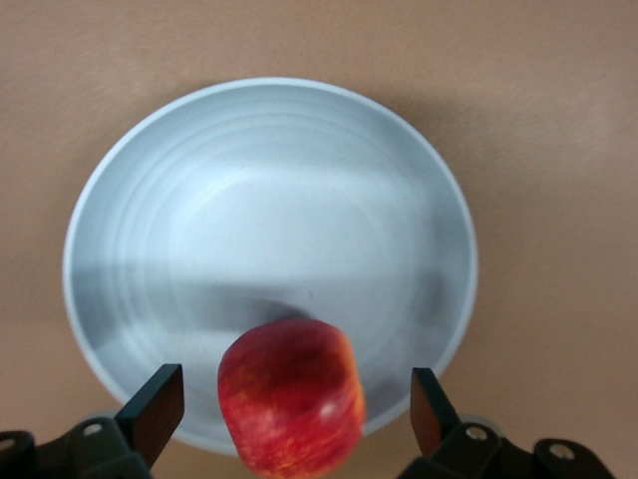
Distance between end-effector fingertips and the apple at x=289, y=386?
0.6 centimeters

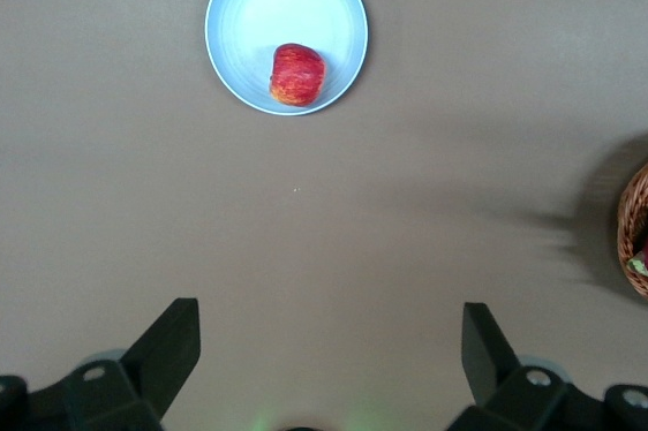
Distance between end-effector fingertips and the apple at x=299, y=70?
37.9 centimeters

